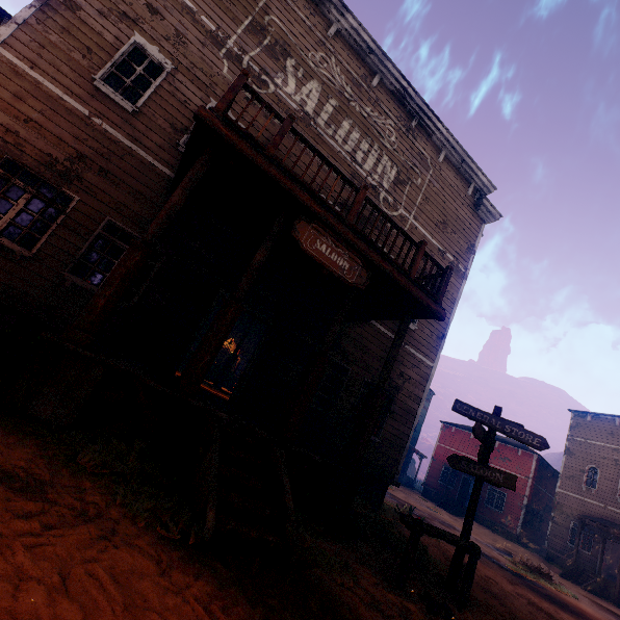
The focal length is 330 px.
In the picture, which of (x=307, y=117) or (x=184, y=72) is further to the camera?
(x=307, y=117)

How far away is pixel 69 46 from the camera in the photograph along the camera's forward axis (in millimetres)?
6764

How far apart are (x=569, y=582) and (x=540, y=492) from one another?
998 centimetres

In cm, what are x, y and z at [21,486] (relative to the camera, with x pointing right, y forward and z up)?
(-236, 271, -144)

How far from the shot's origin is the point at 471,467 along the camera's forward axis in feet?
21.6

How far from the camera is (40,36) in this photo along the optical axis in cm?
652

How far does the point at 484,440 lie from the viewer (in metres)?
6.73

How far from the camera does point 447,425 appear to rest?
33.2 m

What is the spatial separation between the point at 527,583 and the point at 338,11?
1956 centimetres

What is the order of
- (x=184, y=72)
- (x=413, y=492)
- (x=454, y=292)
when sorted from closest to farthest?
1. (x=184, y=72)
2. (x=454, y=292)
3. (x=413, y=492)

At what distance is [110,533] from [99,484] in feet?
2.66

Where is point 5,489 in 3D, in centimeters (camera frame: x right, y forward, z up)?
(-235, 255, -138)

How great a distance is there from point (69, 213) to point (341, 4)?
33.1ft

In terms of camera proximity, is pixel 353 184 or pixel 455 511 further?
pixel 455 511

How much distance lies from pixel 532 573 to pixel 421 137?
17.8 meters

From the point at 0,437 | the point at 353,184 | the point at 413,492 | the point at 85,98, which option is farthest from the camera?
the point at 413,492

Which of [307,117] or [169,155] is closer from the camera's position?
[169,155]

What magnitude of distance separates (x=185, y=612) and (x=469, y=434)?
34518mm

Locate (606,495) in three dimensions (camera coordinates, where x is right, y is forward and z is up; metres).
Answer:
(19.73, 22.86, -12.29)

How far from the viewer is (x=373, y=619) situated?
11.8 ft

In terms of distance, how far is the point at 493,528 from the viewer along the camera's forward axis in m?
25.1

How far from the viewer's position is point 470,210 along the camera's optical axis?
1337 centimetres

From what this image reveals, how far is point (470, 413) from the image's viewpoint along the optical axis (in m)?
7.02
